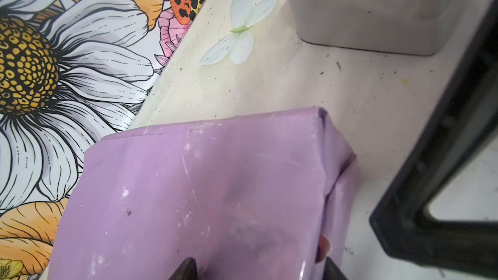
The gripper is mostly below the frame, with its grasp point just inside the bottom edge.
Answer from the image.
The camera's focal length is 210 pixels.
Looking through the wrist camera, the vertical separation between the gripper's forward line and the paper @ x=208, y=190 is 2.7 centimetres up.
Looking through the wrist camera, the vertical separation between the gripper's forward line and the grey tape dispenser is 10.0 centimetres up.
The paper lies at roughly 10.0 centimetres from the camera.
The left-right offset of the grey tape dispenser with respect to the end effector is 7.6 centimetres right.
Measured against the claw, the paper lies left.
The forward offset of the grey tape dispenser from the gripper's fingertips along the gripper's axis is 10.7 centimetres.
